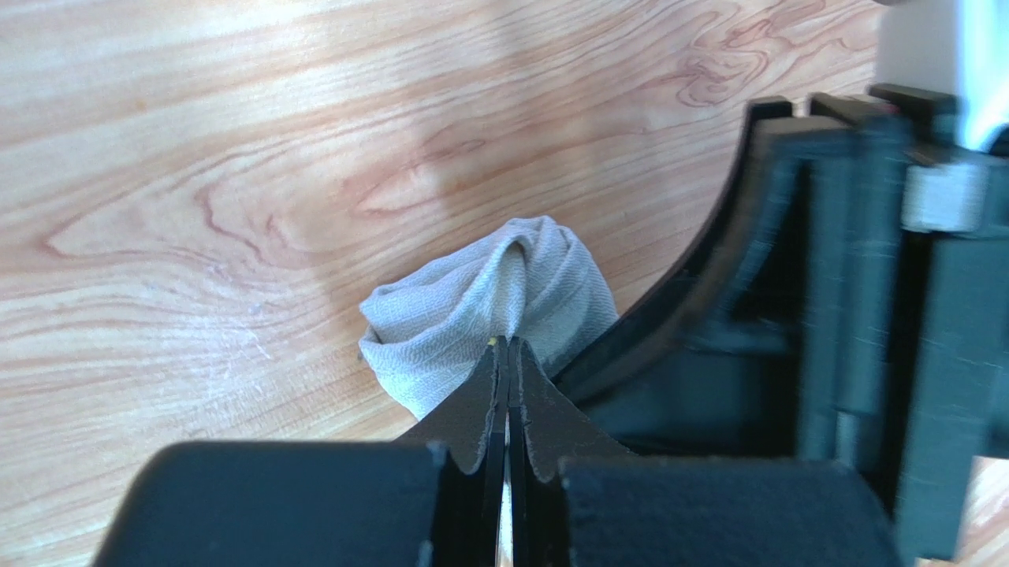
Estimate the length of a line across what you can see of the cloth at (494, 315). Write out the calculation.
Real span: about 7.5 cm
Edges: (376, 375), (595, 265)
Span in the image = sqrt((595 - 376)^2 + (375 - 265)^2) = 245 px
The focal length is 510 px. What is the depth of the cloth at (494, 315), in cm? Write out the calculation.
Distance = focal length * real span / span in the image = 510 * 7.5 / 245 = 15.6 cm
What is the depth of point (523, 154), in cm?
17.9
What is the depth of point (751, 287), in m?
0.09
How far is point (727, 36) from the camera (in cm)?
19.8
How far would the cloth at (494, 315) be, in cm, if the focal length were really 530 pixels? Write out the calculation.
Distance = focal length * real span / span in the image = 530 * 7.5 / 245 = 16.2 cm
